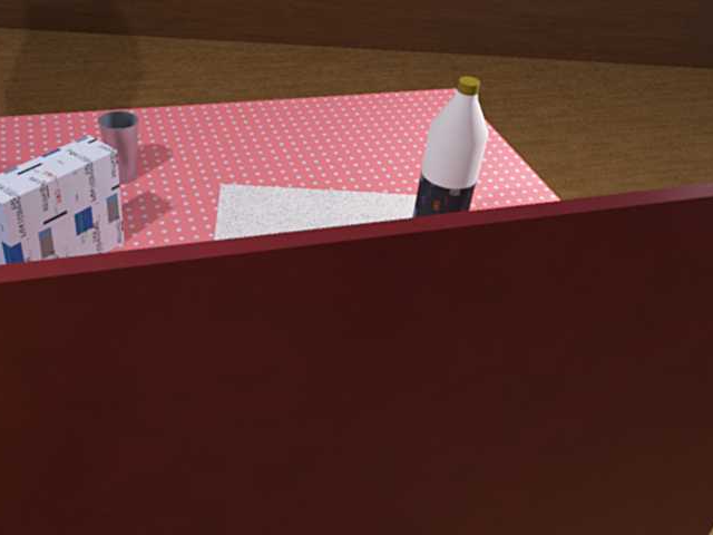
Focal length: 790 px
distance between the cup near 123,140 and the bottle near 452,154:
56.1 cm.
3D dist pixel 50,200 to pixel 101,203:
9.8 cm.
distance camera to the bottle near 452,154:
117.7 cm.
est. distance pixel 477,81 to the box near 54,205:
62.8 cm.
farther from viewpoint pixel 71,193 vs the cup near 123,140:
The cup near 123,140.
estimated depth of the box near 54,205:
110.6 cm.
